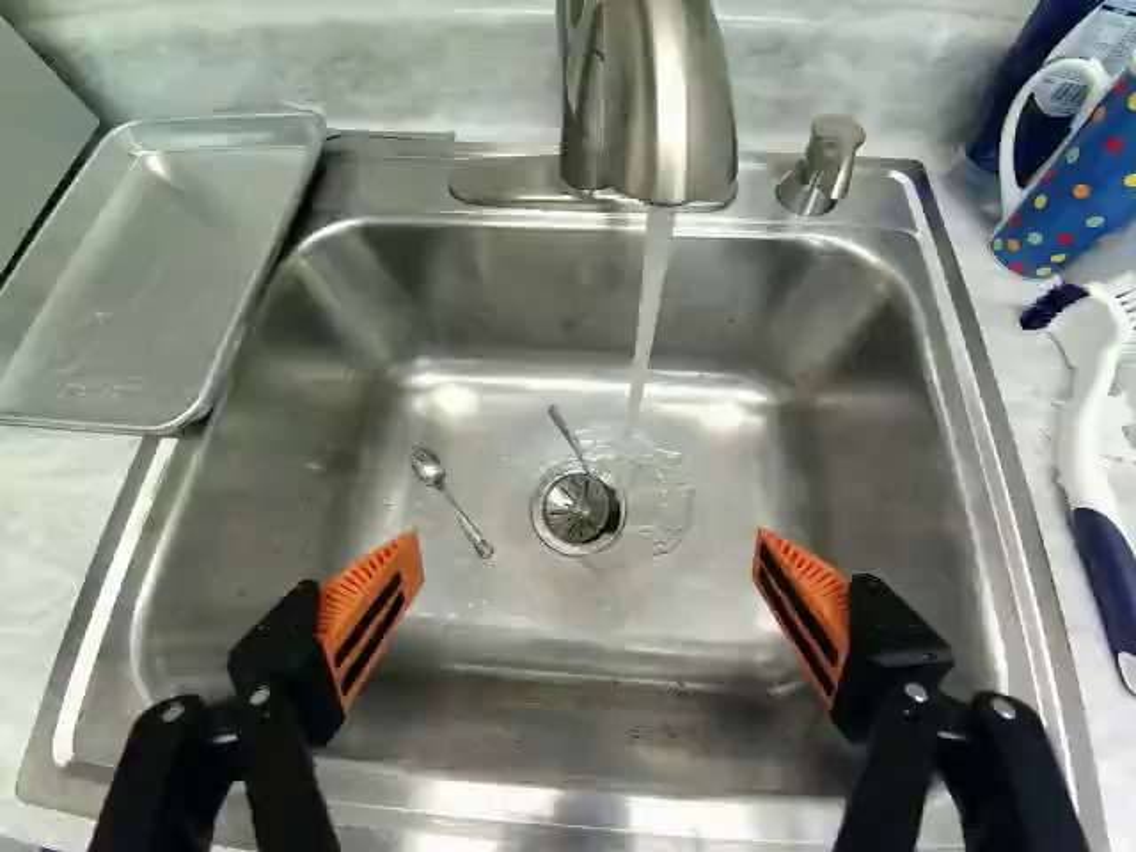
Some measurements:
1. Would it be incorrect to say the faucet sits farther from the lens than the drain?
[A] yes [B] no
[A] yes
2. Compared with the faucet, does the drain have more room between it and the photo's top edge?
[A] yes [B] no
[A] yes
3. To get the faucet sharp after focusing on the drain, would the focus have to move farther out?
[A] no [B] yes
[A] no
